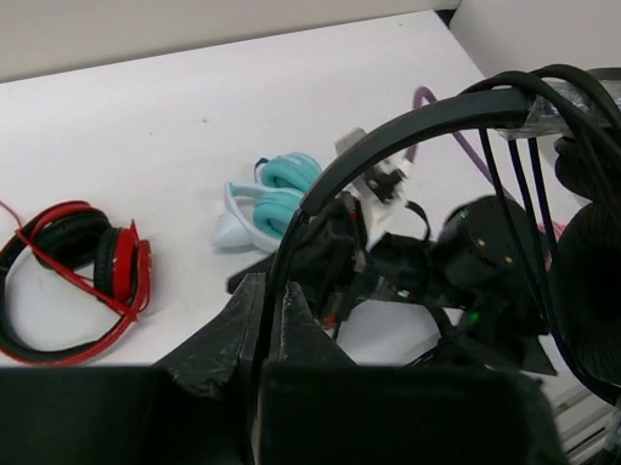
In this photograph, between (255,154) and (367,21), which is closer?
(255,154)

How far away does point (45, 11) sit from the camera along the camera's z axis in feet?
1.980

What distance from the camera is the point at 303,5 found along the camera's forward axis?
79.1 cm

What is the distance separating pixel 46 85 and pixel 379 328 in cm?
58.3

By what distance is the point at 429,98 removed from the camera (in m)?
0.828

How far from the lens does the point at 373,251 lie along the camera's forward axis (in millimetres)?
374

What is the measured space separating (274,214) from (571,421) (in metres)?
0.457

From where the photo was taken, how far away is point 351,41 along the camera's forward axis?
85.4 centimetres

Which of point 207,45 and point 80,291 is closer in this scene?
point 80,291

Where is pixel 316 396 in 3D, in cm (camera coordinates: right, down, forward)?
(0.0, 1.1, 3.3)

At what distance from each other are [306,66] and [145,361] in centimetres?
53.5

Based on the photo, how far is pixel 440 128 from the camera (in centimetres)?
12.3

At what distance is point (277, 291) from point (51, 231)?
18.05 inches

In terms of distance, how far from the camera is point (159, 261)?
595 millimetres

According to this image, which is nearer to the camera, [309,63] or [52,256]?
[52,256]

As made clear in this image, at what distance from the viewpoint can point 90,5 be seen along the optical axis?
24.58 inches

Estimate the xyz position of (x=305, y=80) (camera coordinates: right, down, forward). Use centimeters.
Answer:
(-0.8, -25.0, 78.8)

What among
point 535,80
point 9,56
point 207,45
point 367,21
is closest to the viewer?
point 535,80

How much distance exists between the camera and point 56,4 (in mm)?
602

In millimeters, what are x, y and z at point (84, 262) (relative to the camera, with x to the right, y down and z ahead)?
(-264, 36, 546)

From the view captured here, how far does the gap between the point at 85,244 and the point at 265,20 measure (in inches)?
18.84

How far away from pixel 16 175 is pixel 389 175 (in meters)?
0.516

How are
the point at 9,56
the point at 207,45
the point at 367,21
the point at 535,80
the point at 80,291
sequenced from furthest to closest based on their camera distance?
the point at 367,21 → the point at 207,45 → the point at 9,56 → the point at 80,291 → the point at 535,80
